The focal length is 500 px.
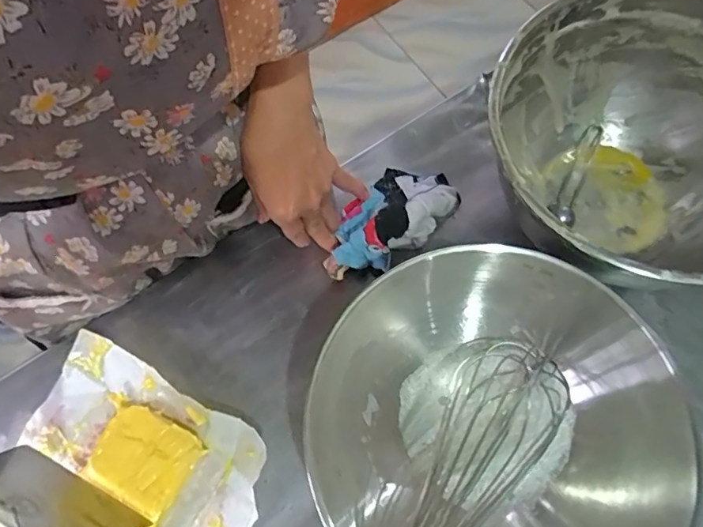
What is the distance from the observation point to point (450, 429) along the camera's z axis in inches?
15.79

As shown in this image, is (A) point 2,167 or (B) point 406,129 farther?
(B) point 406,129

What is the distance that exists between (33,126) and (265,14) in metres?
0.108

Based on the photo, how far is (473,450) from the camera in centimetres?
39.4

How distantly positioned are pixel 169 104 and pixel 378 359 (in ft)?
0.832

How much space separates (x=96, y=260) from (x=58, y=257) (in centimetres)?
2.3

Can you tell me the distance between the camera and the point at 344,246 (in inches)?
16.81

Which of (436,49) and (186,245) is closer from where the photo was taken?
(186,245)

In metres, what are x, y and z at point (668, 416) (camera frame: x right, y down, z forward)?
(0.207, 0.100, 0.326)

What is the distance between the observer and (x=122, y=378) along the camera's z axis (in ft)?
1.415

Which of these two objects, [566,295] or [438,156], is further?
[438,156]

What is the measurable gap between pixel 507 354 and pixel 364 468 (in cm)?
14.4

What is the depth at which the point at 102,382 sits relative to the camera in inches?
17.08

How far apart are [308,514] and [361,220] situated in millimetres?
248

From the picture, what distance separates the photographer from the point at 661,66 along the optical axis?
1.469 ft

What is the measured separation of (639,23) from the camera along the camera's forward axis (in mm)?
417

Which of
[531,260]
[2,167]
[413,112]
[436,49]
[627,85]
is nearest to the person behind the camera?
[2,167]

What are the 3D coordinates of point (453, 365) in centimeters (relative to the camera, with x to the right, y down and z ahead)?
(8.5, 8.4, 41.2)

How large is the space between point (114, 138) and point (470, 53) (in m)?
1.542

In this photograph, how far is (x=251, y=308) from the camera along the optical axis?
1.515ft

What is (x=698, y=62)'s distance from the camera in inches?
16.91

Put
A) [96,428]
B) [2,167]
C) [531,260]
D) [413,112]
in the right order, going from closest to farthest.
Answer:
1. [2,167]
2. [531,260]
3. [96,428]
4. [413,112]

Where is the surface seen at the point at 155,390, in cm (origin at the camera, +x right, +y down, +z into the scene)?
(-16.3, 10.6, 41.9)
